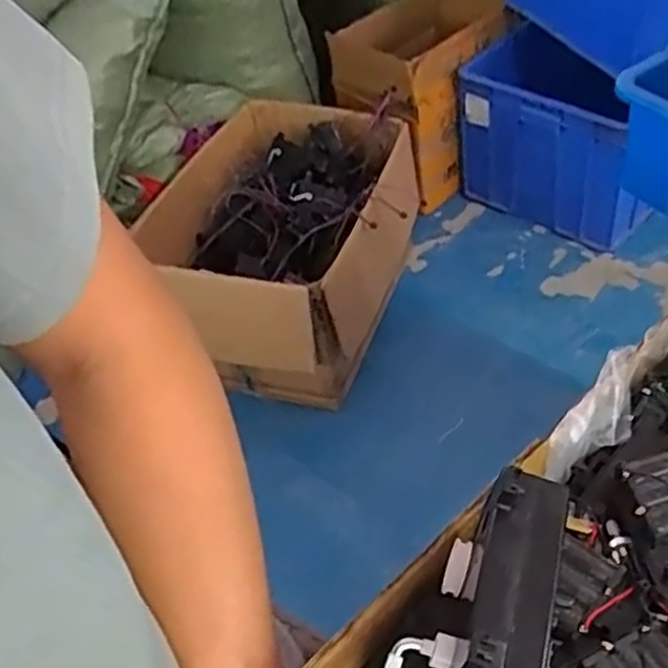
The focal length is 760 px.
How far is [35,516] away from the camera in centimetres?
26.8

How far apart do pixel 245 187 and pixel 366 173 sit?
287 mm

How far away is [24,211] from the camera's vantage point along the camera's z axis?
0.992ft

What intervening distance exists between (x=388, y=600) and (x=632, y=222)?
1.725 m

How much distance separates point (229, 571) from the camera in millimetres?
358

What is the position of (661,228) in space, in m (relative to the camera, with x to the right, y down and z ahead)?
(0.811, -0.260, 1.837)

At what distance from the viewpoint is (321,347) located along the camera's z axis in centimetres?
151.6

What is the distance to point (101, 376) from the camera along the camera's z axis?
1.134 ft

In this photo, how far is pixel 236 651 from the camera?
1.151ft

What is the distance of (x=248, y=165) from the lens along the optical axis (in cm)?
189.1

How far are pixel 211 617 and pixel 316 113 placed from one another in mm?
1647

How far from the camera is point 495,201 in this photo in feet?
7.117

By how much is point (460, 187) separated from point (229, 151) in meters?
0.664

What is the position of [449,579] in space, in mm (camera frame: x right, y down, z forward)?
(51, 110, 324)

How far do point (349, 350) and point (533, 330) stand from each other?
0.536 meters

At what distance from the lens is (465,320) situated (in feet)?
6.186

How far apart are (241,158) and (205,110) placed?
16.3cm

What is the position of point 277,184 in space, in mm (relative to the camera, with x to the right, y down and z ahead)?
(-112, -319, 1812)
